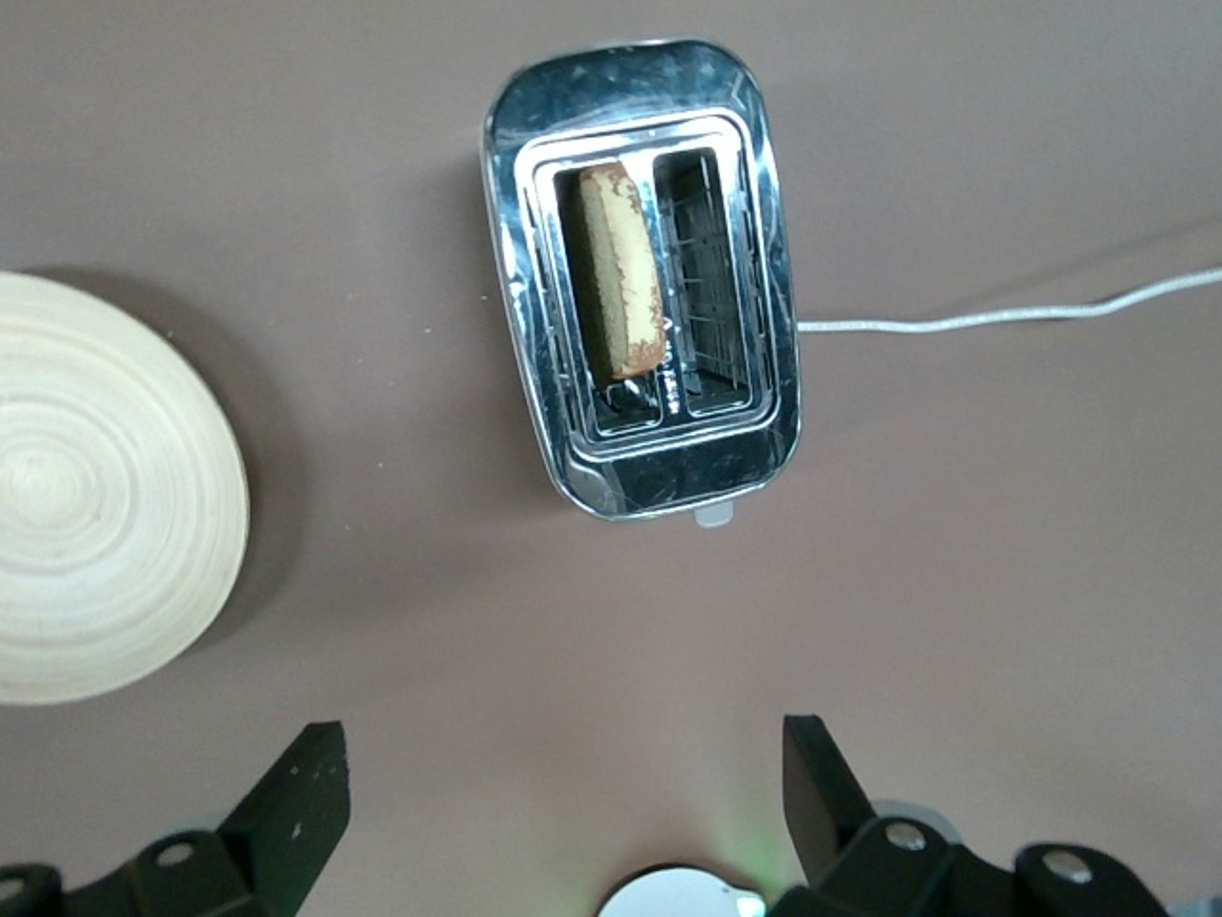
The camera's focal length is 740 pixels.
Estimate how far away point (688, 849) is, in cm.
68.3
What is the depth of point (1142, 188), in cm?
60.8
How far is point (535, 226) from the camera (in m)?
0.375
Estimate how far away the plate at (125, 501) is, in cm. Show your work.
Physical size ≈ 27.8 cm
Edges: (125, 314), (125, 684)
Size in the image = 684 − 314 = 370 px
Depth = focal length × physical size / size in the image = 740 × 27.8 / 370 = 55.6 cm
